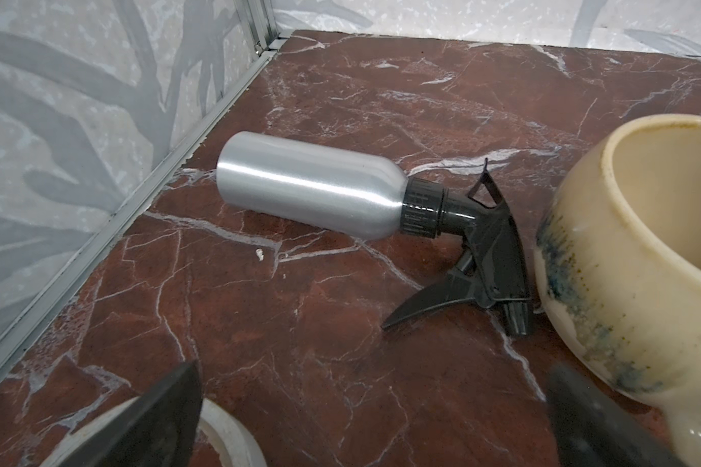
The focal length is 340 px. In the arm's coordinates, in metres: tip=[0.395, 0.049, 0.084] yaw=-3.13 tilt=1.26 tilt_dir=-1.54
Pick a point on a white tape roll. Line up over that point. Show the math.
White tape roll: pixel (240, 444)
Going straight down, the gripper lands at: (383, 448)
Gap right in the picture ≈ -0.054 m
Gap up in the picture ≈ -0.002 m
Picture right, in the arm's axes = (cos(yaw), sin(yaw)) = (cos(-3.13), sin(-3.13)) = (-1.000, -0.012)
Picture up, in the arm's axes = (-sin(yaw), cos(yaw)) = (0.012, -1.000)
Move = gap right × picture right + gap up × picture up = -0.054 × (-1.000, -0.012) + (-0.002) × (0.012, -1.000) = (0.054, 0.003) m
Target = tip + move = (0.395, 0.049) + (0.054, 0.003) = (0.449, 0.052) m
Length of the move = √(0.054² + 0.003²) = 0.054 m
Lined up already (within 0.02 m)? 0.054 ≥ 0.02, so no
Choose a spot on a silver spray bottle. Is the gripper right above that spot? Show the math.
Silver spray bottle: pixel (313, 191)
Going straight down, the gripper lands at: (383, 448)
Gap right in the picture ≈ -0.036 m
Gap up in the picture ≈ 0.106 m
Picture right, in the arm's axes = (cos(yaw), sin(yaw)) = (cos(-3.13), sin(-3.13)) = (-1.000, -0.012)
Picture up, in the arm's axes = (-sin(yaw), cos(yaw)) = (0.012, -1.000)
Move = gap right × picture right + gap up × picture up = -0.036 × (-1.000, -0.012) + 0.106 × (0.012, -1.000) = (0.037, -0.106) m
Target = tip + move = (0.395, 0.049) + (0.037, -0.106) = (0.432, -0.057) m
Length of the move = √(0.037² + (-0.106)²) = 0.112 m
Lined up (within 0.02 m)? 0.112 ≥ 0.02, so no
